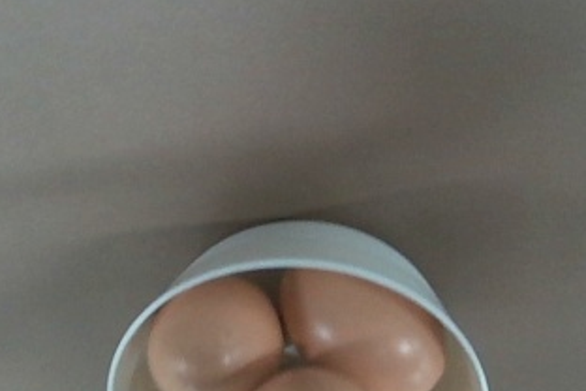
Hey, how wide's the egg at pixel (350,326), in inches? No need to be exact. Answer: I'd put it at 1 inch.
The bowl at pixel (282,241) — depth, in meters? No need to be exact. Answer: 0.23 meters.
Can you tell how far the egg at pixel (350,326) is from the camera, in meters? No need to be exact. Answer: Close to 0.22 meters.
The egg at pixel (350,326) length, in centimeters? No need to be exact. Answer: About 6 centimeters, I think.
